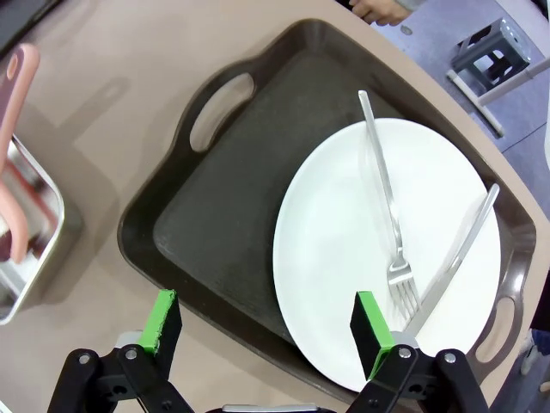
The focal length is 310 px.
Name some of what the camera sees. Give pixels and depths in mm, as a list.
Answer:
- knife [451, 259]: 275 mm
- fork [400, 271]: 266 mm

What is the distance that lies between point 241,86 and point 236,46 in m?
0.049

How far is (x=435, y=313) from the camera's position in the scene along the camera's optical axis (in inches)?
10.42

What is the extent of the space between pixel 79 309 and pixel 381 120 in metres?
0.320

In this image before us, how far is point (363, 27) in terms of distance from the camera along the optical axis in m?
0.313

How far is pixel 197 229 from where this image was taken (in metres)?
0.247

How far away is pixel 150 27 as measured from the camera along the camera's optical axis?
0.875 ft

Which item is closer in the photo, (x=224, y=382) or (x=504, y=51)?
(x=224, y=382)

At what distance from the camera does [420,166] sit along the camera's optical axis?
0.280 meters

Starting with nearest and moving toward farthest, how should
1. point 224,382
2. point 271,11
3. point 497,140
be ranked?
point 224,382, point 271,11, point 497,140

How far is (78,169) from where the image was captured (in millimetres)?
238

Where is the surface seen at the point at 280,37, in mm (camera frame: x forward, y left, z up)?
(262, -4, 165)

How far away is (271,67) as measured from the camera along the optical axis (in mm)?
271

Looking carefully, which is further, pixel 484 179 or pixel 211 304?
pixel 484 179

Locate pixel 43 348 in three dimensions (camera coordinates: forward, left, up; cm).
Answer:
(20.9, 21.5, -12.6)

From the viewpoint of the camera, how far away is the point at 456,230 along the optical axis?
28.1 cm

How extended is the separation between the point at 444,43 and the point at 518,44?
426 millimetres

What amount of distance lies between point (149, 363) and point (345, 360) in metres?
0.193
